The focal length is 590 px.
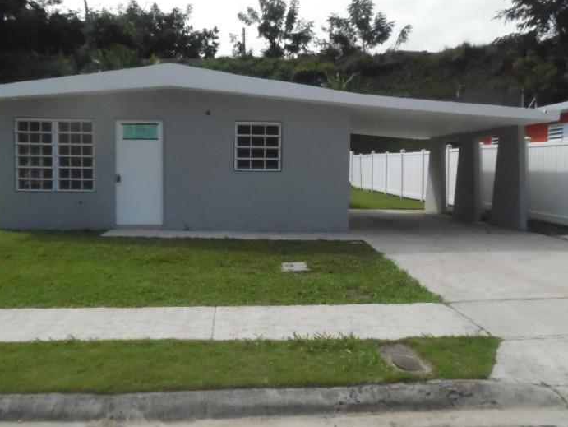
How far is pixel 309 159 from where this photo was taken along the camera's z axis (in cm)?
1158

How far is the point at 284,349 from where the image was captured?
213 inches

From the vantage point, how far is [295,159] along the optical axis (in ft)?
37.8

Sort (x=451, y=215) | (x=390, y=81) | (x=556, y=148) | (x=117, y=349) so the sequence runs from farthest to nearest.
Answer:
(x=390, y=81), (x=451, y=215), (x=556, y=148), (x=117, y=349)

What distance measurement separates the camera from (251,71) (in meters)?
45.7

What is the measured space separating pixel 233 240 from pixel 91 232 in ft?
9.13

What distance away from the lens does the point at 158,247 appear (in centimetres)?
973

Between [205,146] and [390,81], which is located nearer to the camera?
[205,146]

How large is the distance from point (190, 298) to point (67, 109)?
19.7 ft

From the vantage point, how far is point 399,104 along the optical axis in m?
10.9

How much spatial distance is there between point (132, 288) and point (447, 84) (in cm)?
4149

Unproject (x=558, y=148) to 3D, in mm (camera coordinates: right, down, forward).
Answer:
(6044, -1440, 13595)

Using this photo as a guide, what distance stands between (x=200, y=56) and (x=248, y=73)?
11.7m

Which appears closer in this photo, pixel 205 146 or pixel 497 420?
pixel 497 420

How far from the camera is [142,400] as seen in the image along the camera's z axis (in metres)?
4.45

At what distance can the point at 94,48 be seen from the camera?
137ft

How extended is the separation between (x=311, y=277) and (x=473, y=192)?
8.20 metres

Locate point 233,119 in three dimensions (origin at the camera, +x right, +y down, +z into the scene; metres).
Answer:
(-0.97, -1.81, 11.42)

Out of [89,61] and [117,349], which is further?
[89,61]

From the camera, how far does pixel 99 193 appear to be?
11.4m

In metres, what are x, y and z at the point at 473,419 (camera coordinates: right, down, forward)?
(1.40, 1.52, 4.54)

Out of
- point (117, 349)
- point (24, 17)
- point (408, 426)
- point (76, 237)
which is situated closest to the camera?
point (408, 426)

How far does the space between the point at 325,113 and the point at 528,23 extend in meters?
35.9
